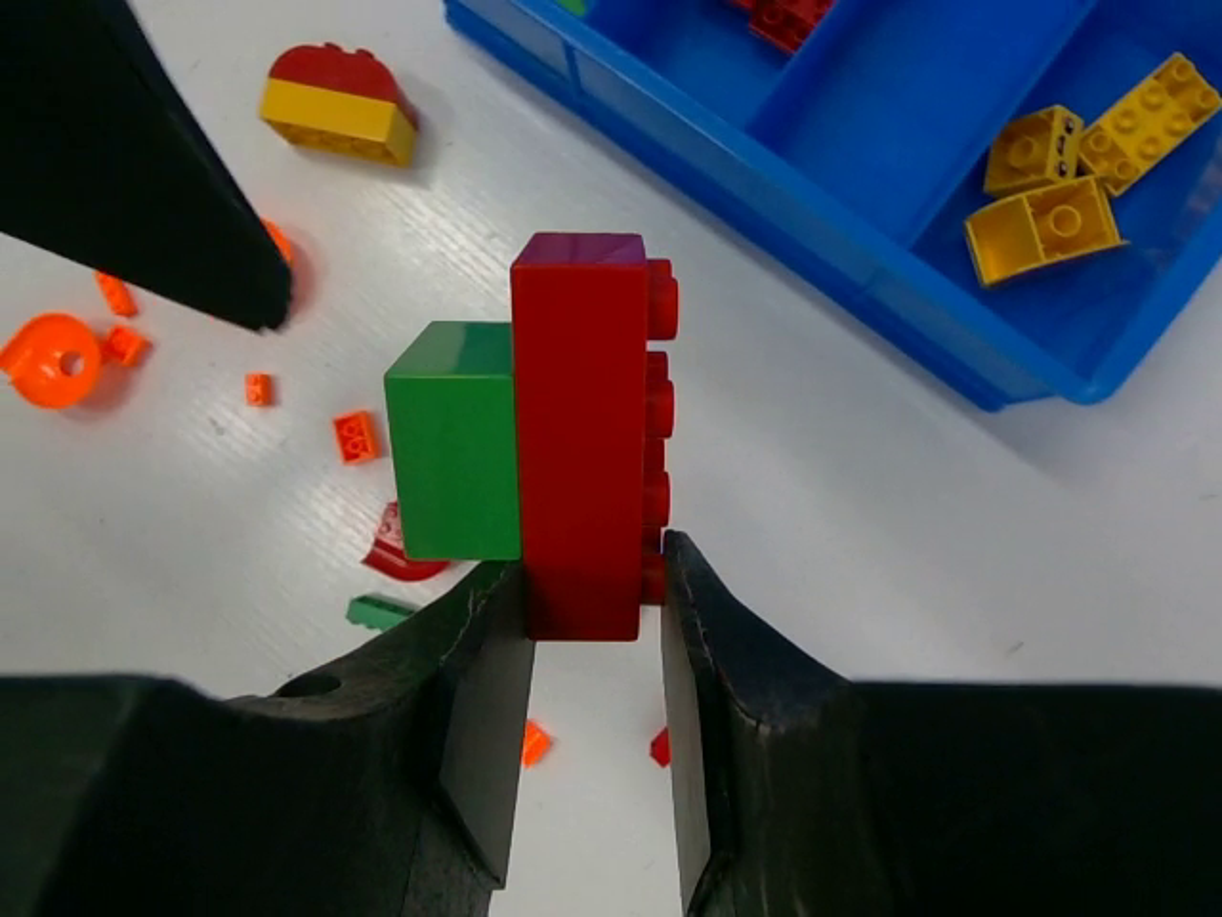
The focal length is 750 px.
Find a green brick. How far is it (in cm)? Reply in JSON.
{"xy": [457, 442], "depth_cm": 11.2}
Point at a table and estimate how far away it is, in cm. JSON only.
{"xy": [919, 574], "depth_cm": 35.8}
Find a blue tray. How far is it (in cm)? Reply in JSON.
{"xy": [764, 220], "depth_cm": 34.4}
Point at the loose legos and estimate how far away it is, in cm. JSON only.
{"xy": [340, 107], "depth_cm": 34.6}
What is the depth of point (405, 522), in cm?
11.8
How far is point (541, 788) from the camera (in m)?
0.366
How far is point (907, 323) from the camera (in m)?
0.336
